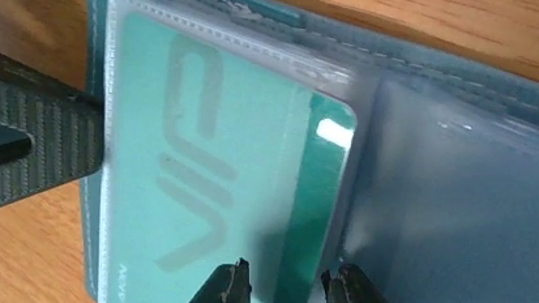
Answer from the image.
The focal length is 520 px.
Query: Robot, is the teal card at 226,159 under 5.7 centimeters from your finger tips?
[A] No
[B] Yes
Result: [B]
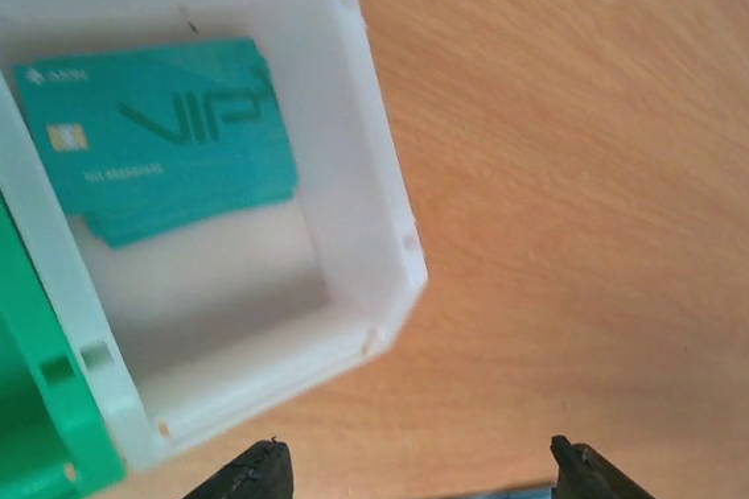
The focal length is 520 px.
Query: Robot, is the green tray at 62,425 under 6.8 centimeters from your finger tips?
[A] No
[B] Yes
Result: [A]
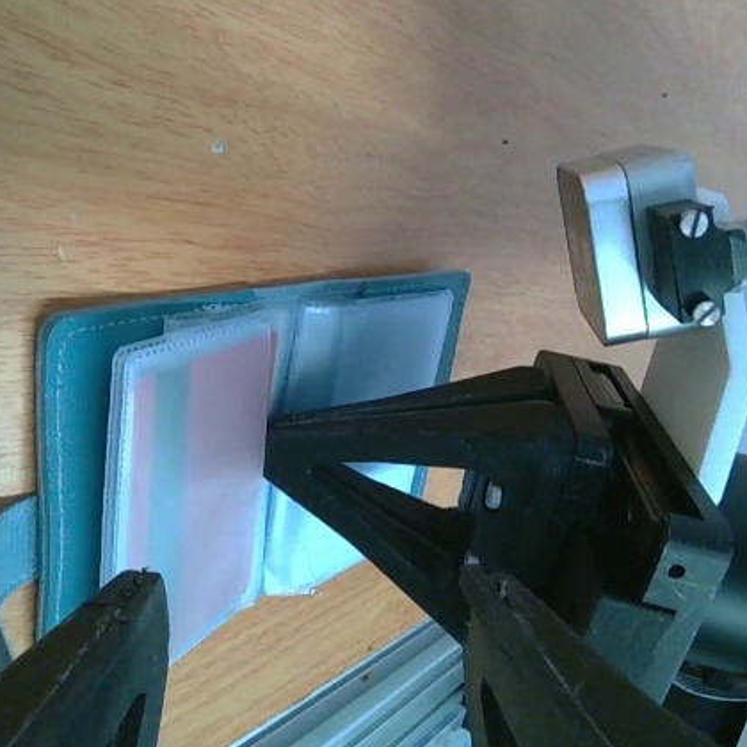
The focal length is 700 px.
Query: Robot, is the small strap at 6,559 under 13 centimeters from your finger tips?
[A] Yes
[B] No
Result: [A]
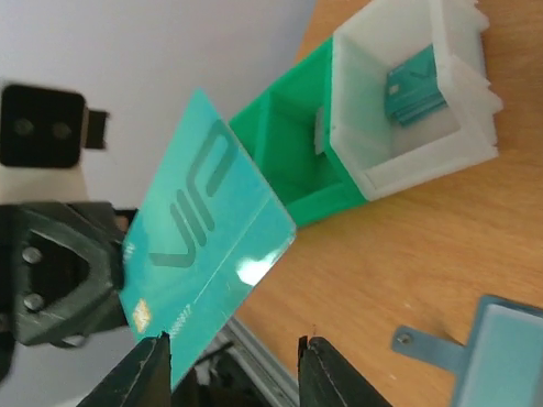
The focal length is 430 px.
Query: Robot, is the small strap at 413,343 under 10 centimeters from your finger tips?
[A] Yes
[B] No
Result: [B]
